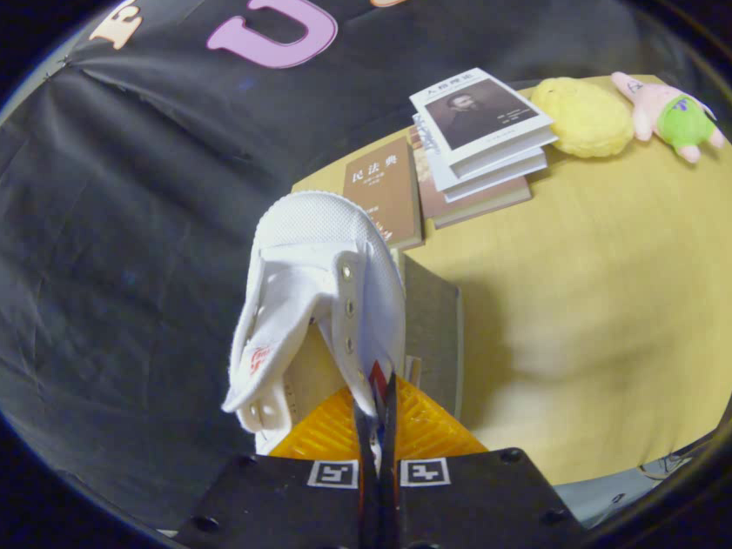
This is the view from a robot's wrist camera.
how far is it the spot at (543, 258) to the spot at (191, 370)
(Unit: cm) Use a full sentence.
The segment joining the spot at (543, 258) and the spot at (191, 370) has a length of 88.8 cm.

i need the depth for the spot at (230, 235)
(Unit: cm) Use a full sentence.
The spot at (230, 235) sits 81.7 cm from the camera.

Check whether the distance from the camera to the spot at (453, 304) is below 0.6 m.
Yes

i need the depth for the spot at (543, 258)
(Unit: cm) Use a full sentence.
The range from the camera to the spot at (543, 258) is 33.2 cm.

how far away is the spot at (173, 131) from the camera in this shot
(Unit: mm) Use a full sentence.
Relative to the camera, the spot at (173, 131) sits at a depth of 636 mm.

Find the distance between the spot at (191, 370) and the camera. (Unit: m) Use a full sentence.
The spot at (191, 370) lies at roughly 0.674 m from the camera.

